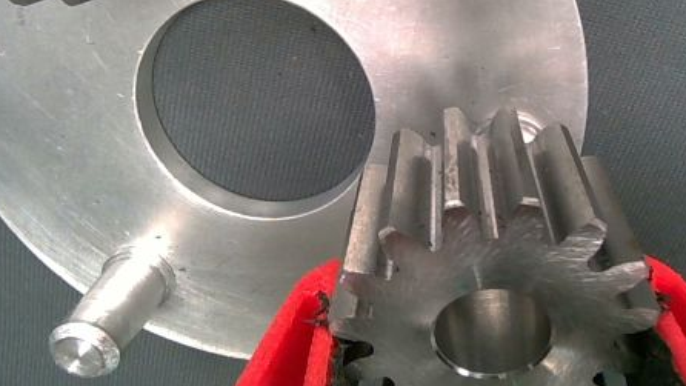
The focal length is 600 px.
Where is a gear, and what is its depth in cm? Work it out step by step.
Location: (488, 268)
Opposite edges: (369, 344), (596, 214)
Size in the image = sqrt((596 - 369)^2 + (344 - 214)^2) = 262 px
True size ≈ 3.4 cm
Depth = focal length * true size / size in the image = 600 * 3.4 / 262 = 7.8 cm
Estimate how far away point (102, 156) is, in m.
0.13
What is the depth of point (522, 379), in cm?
8.0
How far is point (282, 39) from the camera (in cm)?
12.2
